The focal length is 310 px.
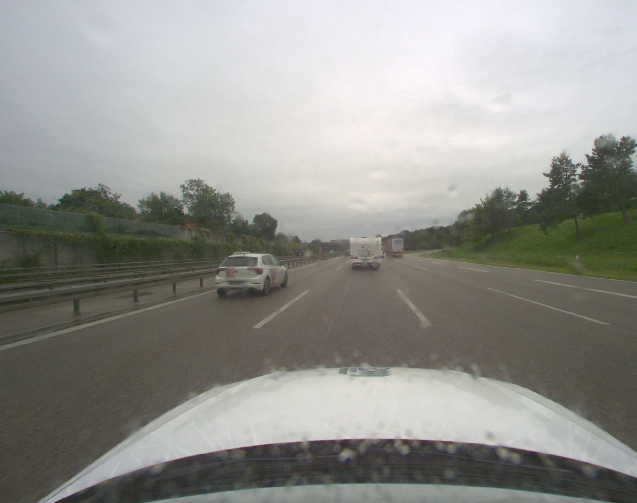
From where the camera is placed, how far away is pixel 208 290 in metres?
9.01

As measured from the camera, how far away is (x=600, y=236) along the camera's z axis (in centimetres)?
3079

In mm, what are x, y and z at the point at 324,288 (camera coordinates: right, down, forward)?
(324, 1460, 12603)

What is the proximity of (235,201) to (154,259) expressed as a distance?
35.0m

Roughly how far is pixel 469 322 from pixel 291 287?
823 cm

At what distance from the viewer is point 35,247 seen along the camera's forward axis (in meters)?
30.8

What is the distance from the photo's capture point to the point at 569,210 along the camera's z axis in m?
32.7

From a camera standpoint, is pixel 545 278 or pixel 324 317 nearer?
pixel 324 317

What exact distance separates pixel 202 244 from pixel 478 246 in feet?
178

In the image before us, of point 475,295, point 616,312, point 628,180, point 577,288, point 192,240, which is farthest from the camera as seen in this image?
point 192,240

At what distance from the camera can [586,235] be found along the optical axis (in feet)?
114

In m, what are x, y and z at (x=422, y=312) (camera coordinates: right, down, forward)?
(2.55, 1.46, 7.38)

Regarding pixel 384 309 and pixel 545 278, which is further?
pixel 545 278

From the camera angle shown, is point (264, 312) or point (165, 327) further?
point (264, 312)

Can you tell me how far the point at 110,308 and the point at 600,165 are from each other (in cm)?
4628

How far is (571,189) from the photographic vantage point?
3430 centimetres

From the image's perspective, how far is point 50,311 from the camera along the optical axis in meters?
9.29

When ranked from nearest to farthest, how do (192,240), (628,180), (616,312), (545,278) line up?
(616,312) → (545,278) → (628,180) → (192,240)

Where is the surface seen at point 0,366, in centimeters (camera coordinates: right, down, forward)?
(-416, 150, 482)

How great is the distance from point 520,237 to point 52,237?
6271cm

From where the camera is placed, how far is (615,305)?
23.7 feet

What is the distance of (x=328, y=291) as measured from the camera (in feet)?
38.0

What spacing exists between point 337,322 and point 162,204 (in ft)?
232
